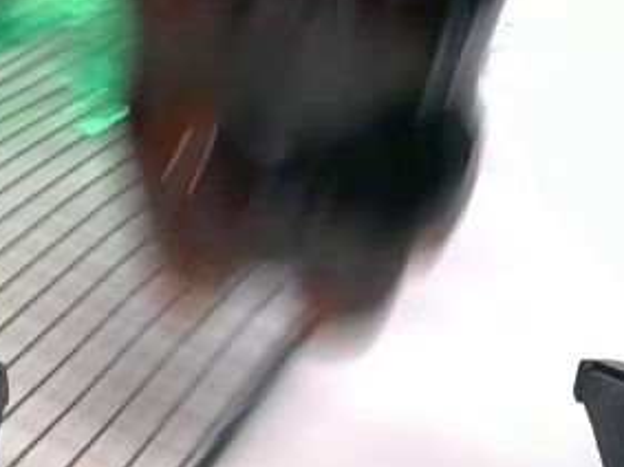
> I need to know: is pixel column 320, row 443 over 0.14 m from the camera?
yes
> How much distance separates the camera from pixel column 40, row 459? (Unit: m)
0.209 m
> 0.6 m — is pixel column 188, row 346 closer than that to the camera?
yes
> From where this photo was taken, how far away is pixel column 155, row 384? (Unit: m)
0.234 m
> what depth is pixel column 9, row 349 at
(Unit: m)
0.239 m
> how far is it pixel column 155, row 384 to pixel column 40, row 459
(Unit: m)
0.038 m
